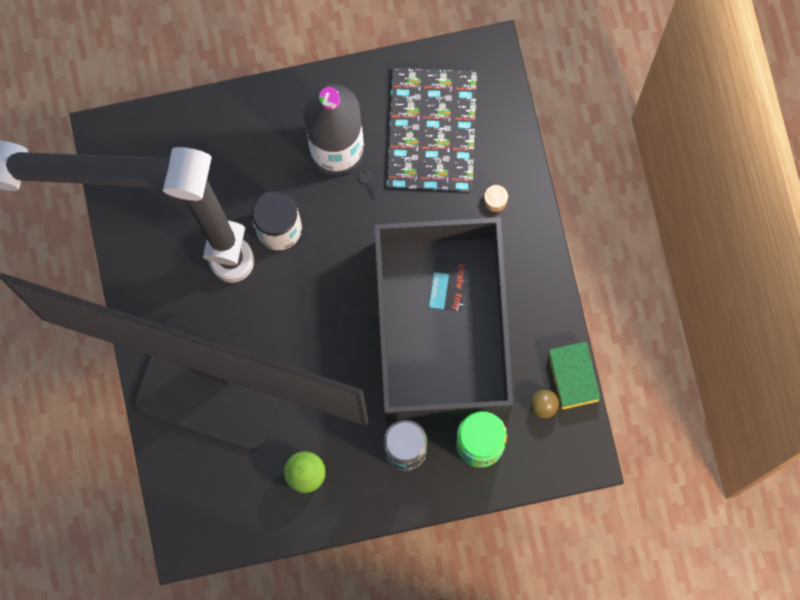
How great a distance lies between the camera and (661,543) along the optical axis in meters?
4.051

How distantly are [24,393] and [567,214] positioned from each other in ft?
3.865

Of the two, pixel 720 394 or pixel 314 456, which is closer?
pixel 314 456

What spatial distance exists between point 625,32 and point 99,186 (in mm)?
1399

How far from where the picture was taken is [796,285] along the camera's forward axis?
9.997 feet

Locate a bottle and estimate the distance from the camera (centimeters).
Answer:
(334, 130), 308.3 centimeters

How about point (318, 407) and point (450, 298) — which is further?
point (450, 298)

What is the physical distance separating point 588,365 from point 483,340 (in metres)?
0.176

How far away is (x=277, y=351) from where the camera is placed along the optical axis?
326.0 centimetres

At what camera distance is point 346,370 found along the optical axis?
326.3cm

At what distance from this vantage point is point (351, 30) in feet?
13.985

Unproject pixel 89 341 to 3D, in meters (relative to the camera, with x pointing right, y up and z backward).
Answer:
(-0.639, -0.085, -4.140)

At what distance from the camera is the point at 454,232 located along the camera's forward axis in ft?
10.631

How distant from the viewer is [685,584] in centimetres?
403.5

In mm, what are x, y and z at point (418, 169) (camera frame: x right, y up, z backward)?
(30, 215, -3315)

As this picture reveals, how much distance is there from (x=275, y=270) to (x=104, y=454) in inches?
37.91

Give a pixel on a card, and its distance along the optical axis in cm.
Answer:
[449, 283], 328.6 cm

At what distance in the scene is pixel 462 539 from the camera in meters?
4.056
